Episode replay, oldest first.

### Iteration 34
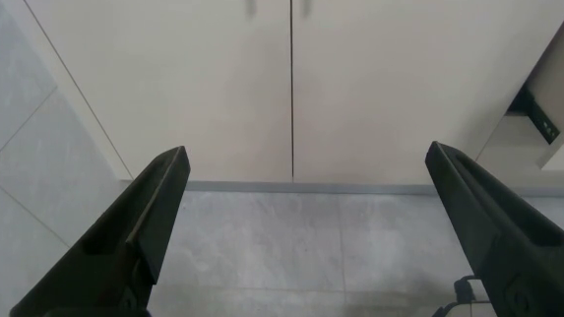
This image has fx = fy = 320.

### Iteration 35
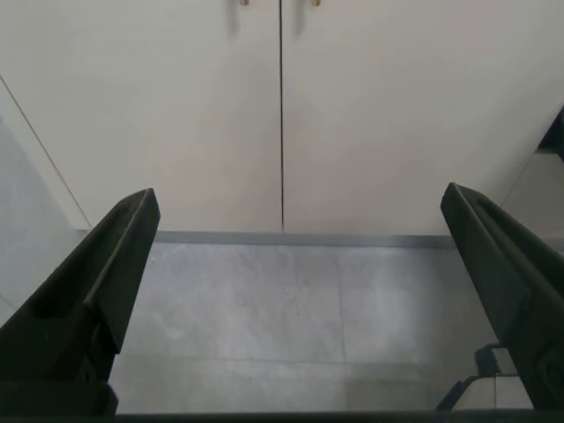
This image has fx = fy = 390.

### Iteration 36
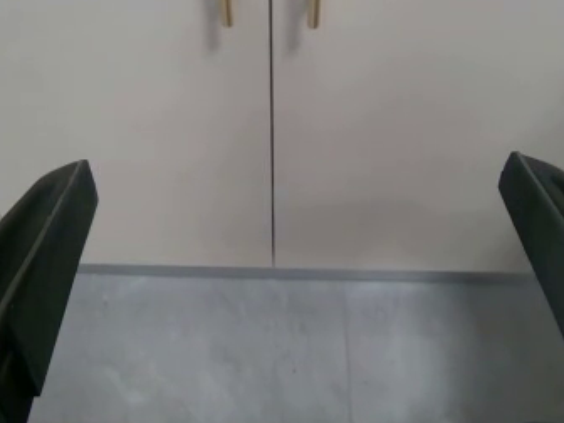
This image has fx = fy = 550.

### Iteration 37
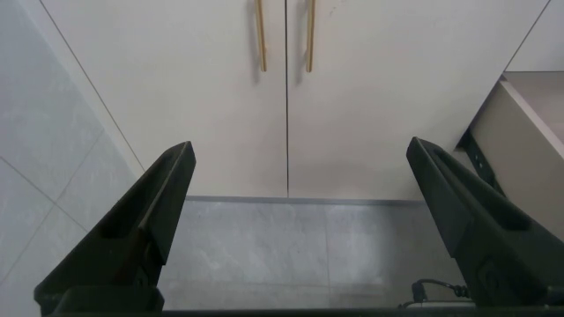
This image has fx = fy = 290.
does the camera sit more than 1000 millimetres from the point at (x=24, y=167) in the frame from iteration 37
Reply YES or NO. NO.
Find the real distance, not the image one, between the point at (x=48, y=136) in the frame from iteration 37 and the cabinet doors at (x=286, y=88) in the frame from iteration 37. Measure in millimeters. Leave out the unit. 439
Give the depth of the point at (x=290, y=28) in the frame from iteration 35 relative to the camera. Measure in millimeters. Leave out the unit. 466
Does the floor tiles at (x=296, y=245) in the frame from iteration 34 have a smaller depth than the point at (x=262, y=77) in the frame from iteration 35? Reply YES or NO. NO.
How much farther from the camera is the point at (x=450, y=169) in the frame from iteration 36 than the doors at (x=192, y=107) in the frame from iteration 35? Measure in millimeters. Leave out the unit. 136
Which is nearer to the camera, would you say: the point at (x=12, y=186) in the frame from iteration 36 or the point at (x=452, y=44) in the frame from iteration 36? point at (x=452, y=44) in the frame from iteration 36
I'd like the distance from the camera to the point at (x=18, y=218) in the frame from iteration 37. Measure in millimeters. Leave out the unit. 462
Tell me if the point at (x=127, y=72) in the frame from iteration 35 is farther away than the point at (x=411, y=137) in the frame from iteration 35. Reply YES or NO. NO.
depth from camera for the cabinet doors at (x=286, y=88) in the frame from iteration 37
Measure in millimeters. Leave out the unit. 559
